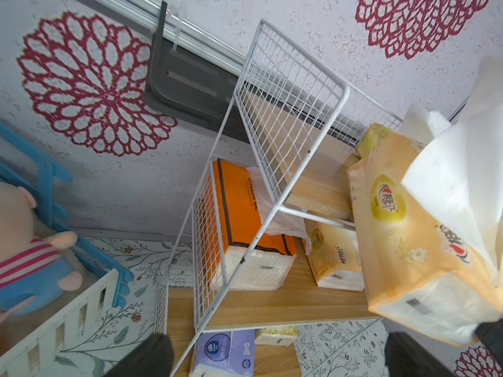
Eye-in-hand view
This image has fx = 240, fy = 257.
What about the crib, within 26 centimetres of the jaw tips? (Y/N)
N
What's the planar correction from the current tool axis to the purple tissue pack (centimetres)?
10.4 to the left, then 30.6 down
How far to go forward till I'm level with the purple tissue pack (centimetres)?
18.4
